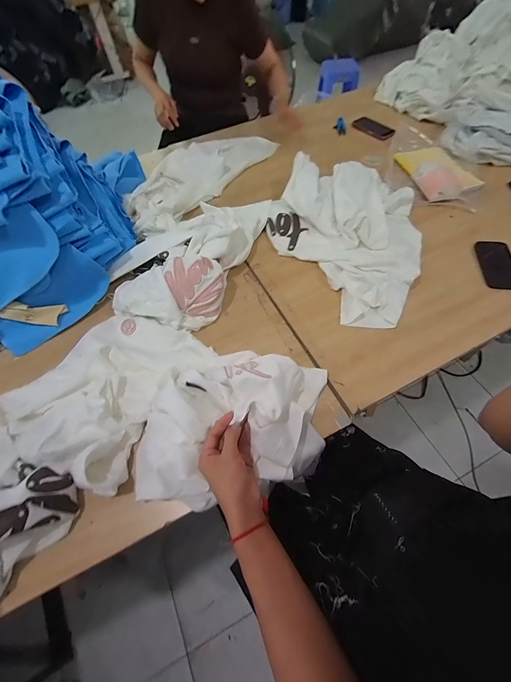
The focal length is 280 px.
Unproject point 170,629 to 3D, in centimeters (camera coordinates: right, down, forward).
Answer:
(-32.3, 109.4, 106.1)

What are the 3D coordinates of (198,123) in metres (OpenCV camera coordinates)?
(-0.250, -0.947, 1.217)

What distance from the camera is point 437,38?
1156 millimetres

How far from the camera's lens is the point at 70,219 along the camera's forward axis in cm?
60.6

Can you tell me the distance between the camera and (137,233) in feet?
2.592

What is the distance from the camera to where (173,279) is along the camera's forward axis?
0.623 metres

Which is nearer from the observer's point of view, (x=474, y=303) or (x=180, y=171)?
(x=474, y=303)

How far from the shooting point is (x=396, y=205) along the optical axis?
2.676 feet

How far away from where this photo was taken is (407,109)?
3.715 ft

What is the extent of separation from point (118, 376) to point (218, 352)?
0.688 feet

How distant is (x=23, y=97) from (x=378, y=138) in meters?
1.104

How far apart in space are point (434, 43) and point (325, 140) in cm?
64.9

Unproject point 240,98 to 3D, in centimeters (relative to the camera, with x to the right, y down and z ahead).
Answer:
(-6.5, -105.9, 122.1)

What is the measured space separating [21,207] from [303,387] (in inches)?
26.20

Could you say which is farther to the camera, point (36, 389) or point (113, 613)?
point (113, 613)

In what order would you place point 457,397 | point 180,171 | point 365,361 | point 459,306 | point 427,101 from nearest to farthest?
point 365,361 → point 459,306 → point 180,171 → point 427,101 → point 457,397

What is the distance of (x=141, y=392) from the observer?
579 millimetres

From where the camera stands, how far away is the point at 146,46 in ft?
3.413

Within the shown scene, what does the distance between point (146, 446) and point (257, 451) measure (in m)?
0.200

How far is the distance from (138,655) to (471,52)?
2537 millimetres

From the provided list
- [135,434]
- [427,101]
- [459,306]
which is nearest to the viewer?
[135,434]

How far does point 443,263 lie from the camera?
0.733m
